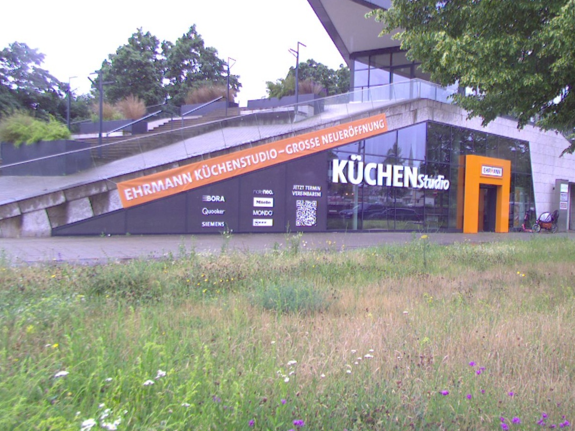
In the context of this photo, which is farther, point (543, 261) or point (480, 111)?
point (543, 261)

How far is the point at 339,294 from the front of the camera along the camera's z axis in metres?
6.84

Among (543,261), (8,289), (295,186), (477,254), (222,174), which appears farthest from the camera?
(295,186)

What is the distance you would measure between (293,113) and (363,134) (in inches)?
127

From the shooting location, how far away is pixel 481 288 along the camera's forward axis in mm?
7672

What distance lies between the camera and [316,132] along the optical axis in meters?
20.4

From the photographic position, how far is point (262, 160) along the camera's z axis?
19082 millimetres

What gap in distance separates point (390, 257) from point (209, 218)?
28.6ft

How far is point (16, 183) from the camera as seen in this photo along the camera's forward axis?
50.4ft

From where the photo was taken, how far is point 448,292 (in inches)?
283

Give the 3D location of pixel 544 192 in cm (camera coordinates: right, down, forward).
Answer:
(1654, -140, 3102)

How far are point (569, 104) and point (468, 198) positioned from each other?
743 inches

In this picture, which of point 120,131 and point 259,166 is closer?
point 259,166

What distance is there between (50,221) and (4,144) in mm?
6449

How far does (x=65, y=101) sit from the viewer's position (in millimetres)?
44910

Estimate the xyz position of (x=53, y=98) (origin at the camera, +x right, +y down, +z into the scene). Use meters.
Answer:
(-20.39, -9.90, 46.09)

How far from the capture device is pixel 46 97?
138 feet

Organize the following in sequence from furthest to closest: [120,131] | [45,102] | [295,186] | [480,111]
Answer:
[45,102] → [120,131] → [295,186] → [480,111]

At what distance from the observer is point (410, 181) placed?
23.5 metres

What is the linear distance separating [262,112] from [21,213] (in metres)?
11.3

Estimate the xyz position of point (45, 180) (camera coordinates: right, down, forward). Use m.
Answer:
(-7.19, -1.00, 15.76)

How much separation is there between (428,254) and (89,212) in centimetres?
1038

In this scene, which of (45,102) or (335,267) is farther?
(45,102)
